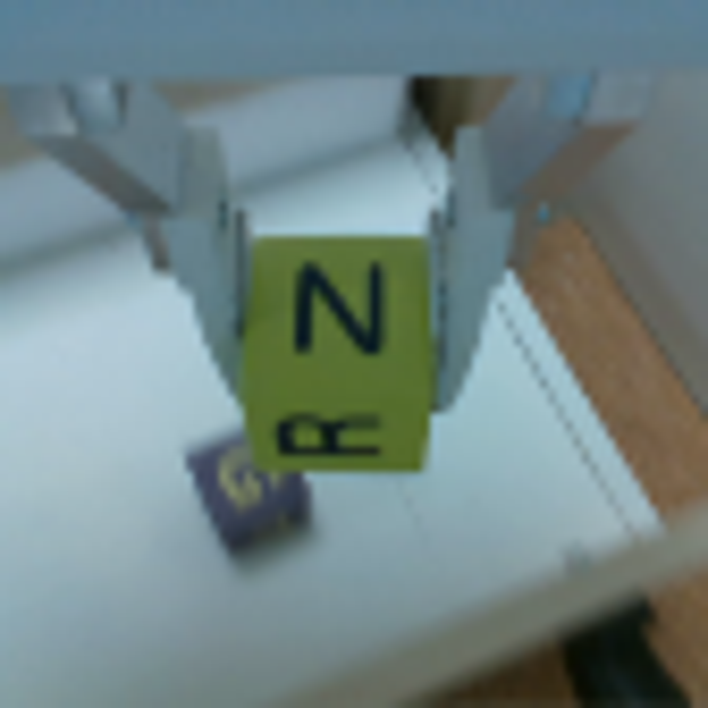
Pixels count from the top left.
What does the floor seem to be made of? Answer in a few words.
Brown wood
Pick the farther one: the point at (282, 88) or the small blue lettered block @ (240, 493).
The point at (282, 88)
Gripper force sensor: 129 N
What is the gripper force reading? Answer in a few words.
129 N
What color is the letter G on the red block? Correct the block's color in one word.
Purple
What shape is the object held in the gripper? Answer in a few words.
A cube
